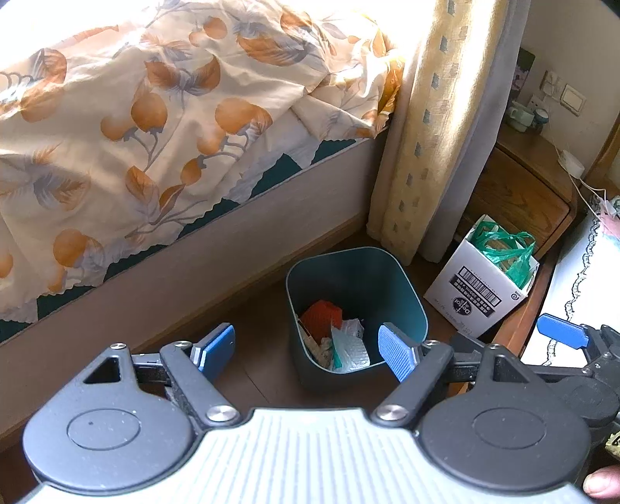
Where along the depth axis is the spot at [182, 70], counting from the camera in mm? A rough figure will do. about 297 millimetres
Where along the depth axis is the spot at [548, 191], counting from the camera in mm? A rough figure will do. about 518 millimetres
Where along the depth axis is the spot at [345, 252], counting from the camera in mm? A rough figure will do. about 553 millimetres
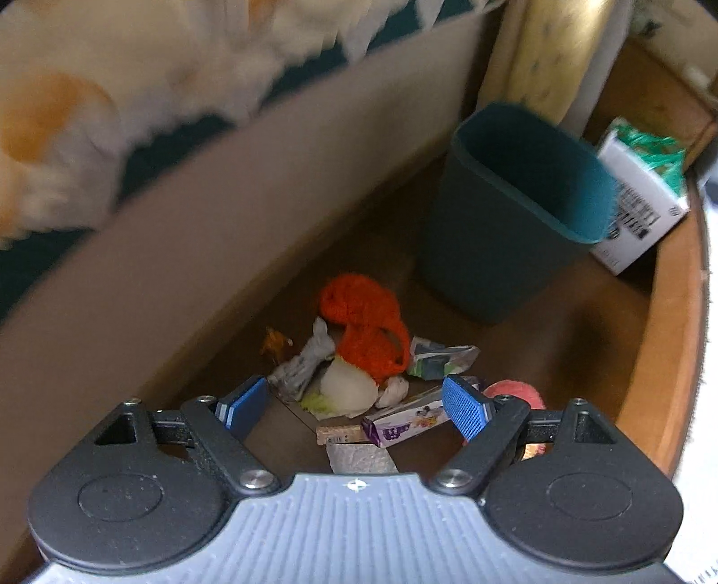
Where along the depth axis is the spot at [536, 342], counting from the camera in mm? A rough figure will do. about 537 millimetres
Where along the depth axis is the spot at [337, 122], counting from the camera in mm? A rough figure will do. about 405 millimetres
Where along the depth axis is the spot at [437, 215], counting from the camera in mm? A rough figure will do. about 414 millimetres
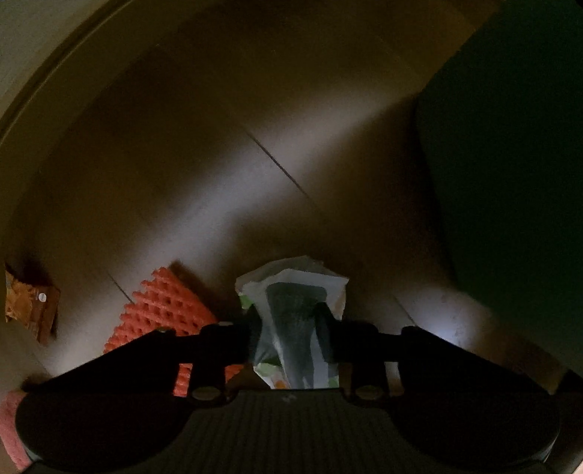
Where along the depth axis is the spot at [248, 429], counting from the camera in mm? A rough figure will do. about 46 millimetres
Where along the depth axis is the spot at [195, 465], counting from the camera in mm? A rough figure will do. about 35 millimetres
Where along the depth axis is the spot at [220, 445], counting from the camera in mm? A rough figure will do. about 41 millimetres
